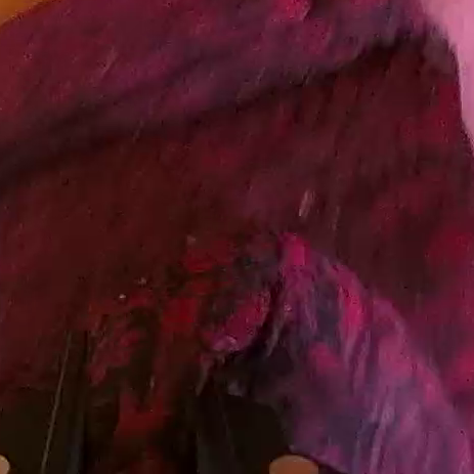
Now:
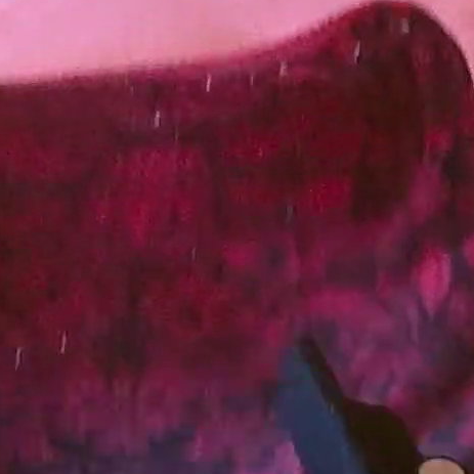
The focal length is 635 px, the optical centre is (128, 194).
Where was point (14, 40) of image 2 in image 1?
hidden
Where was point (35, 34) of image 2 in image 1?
hidden
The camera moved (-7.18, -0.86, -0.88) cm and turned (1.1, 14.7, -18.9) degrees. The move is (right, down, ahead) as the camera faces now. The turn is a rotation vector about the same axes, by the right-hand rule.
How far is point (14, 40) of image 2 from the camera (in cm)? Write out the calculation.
In image 1: hidden, so can't triangulate
Estimated depth ≈ 50.8 cm
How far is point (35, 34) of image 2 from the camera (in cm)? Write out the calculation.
In image 1: hidden, so can't triangulate
Estimated depth ≈ 50.5 cm
